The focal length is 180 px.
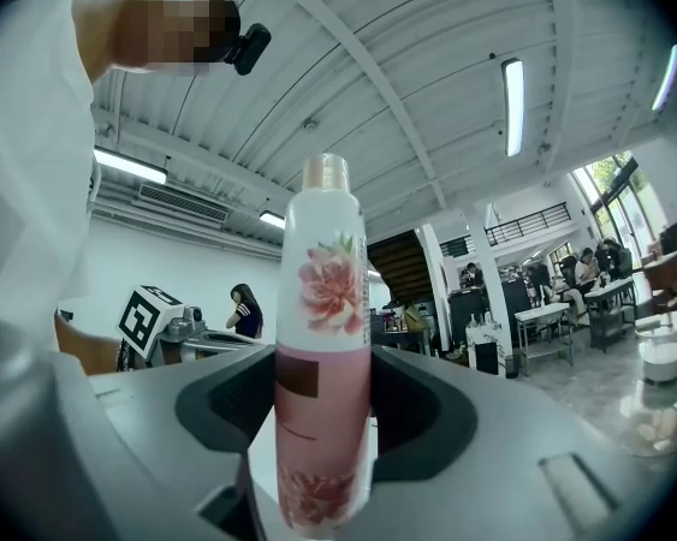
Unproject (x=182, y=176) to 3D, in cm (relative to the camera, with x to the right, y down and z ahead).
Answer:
(-193.9, -116.2, 162.7)

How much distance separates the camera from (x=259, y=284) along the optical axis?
340.9 cm

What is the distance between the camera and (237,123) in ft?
4.06

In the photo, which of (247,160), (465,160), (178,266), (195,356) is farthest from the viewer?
(178,266)

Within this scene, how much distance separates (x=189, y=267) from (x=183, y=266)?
3.98 inches

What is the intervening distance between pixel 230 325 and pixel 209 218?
1692 millimetres

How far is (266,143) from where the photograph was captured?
5.031 ft

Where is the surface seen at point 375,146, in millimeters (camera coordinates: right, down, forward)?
(433, -1380, 1753)

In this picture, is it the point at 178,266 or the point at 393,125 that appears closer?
the point at 393,125

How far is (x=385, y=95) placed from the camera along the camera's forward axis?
3.529 feet

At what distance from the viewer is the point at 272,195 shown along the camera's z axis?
2126mm

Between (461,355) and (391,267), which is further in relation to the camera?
(391,267)

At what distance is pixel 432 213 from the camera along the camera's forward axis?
2.93 m

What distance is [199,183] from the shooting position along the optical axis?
5.988 feet

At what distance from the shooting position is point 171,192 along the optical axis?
1676 mm

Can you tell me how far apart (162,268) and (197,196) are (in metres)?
1.27

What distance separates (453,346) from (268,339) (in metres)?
3.32

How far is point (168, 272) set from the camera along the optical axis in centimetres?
215.8

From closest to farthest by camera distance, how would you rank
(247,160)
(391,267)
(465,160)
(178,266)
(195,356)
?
(195,356), (247,160), (465,160), (178,266), (391,267)

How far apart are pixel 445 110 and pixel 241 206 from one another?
2.85 meters

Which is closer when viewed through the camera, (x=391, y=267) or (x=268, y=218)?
(x=268, y=218)

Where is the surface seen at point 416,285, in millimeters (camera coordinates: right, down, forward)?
(2054, 406, 4593)

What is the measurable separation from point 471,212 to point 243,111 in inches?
132.41
